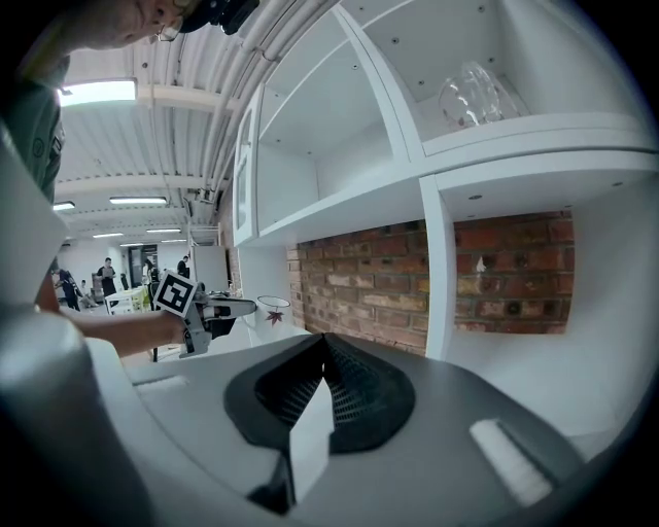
Point (x=207, y=140) sits 1.542m from the camera.
Point (x=216, y=172) sits 1.794m from the camera.
Point (x=413, y=181) sits 0.135m from the camera.
Point (x=237, y=301) sits 0.289m from the camera.
Point (x=345, y=236) sits 0.595m from the camera.
Point (x=453, y=140) sits 0.092m from the camera.
The depth at point (x=456, y=250) is 0.329m.
